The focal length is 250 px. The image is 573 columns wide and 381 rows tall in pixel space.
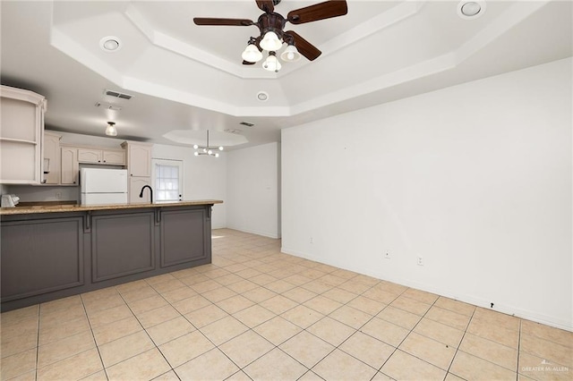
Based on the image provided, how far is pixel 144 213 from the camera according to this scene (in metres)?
3.60

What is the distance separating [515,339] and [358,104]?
3.09m

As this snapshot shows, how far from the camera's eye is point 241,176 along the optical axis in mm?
7574

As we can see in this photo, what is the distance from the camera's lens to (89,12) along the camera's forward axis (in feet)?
7.15

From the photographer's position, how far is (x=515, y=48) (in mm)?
2248

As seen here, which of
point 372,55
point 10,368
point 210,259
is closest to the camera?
point 10,368

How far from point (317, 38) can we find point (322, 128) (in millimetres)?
1708

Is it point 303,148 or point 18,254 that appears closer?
point 18,254

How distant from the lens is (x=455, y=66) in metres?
2.59

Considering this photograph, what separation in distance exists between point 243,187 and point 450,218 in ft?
18.3

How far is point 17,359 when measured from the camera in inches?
74.5

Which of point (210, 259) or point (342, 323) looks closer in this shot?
point (342, 323)

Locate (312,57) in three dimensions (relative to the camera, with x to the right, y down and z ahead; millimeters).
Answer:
(241, -1257, 2375)

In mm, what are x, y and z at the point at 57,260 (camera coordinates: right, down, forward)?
(-2651, 814, 2910)

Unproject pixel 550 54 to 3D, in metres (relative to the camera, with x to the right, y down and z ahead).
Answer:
(2.43, -1.26, 2.31)

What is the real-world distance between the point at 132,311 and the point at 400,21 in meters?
4.00

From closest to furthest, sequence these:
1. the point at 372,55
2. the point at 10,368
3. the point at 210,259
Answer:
the point at 10,368 → the point at 372,55 → the point at 210,259

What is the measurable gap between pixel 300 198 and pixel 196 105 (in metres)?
2.39

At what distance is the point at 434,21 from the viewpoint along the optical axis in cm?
236

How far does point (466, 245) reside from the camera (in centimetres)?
291

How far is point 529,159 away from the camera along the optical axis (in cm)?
254

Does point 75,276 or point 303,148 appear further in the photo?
point 303,148

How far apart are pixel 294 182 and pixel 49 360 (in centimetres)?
386
